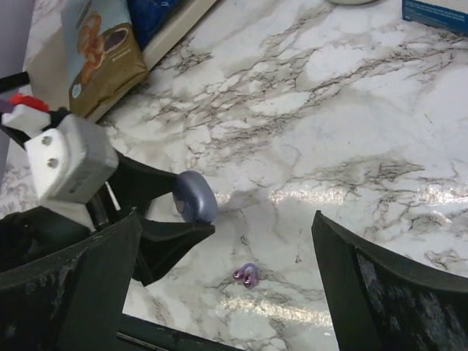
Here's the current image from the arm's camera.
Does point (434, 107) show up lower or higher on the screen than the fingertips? higher
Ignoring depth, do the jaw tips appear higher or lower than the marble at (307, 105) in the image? lower
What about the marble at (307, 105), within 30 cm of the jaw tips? yes
